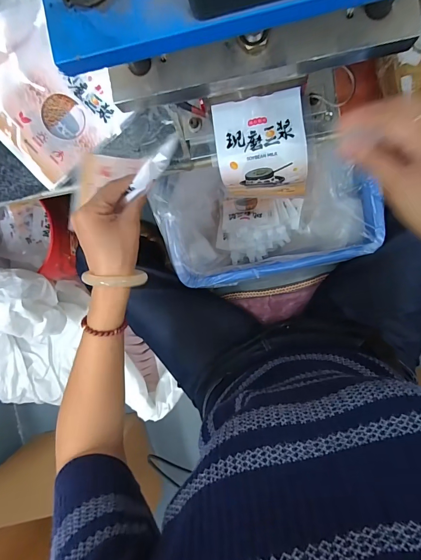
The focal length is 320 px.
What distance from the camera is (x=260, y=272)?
55.4cm

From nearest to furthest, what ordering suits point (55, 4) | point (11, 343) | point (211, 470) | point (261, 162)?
point (55, 4) < point (211, 470) < point (261, 162) < point (11, 343)

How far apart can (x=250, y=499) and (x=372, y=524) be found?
0.231 ft

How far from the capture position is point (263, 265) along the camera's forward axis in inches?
21.88

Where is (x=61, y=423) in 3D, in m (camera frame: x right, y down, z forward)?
(-0.168, 0.162, 0.362)

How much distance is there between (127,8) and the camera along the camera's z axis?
0.576 ft

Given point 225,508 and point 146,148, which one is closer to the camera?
point 225,508

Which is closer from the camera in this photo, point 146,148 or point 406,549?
point 406,549

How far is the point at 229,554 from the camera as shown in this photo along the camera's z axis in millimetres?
188

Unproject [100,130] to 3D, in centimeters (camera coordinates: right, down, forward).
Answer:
(-14.0, -19.1, 41.0)

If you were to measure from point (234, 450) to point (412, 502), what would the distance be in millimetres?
111

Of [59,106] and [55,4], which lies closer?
[55,4]

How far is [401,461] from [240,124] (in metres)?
0.324

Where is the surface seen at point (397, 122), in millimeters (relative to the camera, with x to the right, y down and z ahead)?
(138, -117, 238)

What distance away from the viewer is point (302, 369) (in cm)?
39.6

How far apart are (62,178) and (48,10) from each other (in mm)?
272

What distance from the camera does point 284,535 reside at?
0.183 m

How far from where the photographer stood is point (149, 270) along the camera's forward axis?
602mm

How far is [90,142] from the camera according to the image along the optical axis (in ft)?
1.368

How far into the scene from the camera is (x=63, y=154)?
0.418m

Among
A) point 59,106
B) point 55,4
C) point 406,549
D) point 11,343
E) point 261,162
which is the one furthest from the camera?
point 11,343

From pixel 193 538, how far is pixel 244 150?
13.34 inches

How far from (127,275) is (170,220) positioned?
22.1 centimetres
